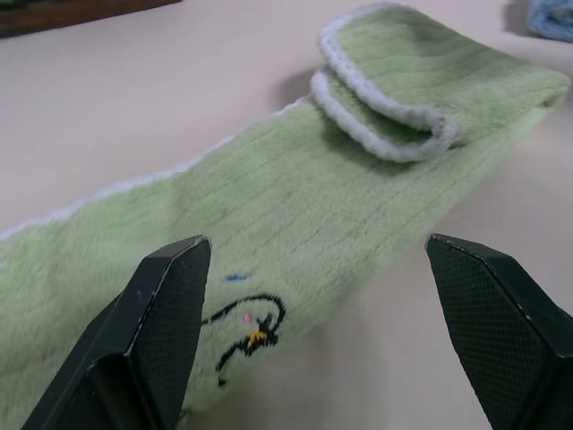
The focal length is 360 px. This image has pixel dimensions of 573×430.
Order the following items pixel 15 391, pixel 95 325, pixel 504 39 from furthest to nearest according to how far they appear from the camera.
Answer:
pixel 504 39 > pixel 15 391 > pixel 95 325

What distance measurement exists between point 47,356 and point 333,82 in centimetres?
17.6

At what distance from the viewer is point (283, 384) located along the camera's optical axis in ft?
0.372

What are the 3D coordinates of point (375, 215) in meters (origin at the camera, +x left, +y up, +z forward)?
(-0.039, 0.000, 0.153)

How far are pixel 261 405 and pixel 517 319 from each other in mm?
78

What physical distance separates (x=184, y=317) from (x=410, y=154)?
12.6 centimetres

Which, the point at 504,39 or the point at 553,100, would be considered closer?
the point at 553,100

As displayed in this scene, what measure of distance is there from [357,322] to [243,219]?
6.1 cm

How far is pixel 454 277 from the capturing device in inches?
3.52

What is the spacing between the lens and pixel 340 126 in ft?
0.604

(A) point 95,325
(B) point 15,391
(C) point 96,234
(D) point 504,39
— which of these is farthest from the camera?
(D) point 504,39

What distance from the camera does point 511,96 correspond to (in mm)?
183

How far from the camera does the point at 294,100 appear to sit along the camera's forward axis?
0.235 meters

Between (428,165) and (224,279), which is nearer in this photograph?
(224,279)

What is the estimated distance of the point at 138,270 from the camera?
0.238ft

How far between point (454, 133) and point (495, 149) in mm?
42

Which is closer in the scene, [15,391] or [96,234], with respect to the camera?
[15,391]

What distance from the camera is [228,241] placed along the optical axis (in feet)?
0.465

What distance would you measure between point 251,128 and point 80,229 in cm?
9.3

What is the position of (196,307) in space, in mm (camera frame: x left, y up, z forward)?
(23, -23, 89)

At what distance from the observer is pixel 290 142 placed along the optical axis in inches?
7.12

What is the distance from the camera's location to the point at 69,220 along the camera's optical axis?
14.8 cm

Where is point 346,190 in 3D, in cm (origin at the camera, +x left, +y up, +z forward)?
(-2.8, 1.2, 16.3)
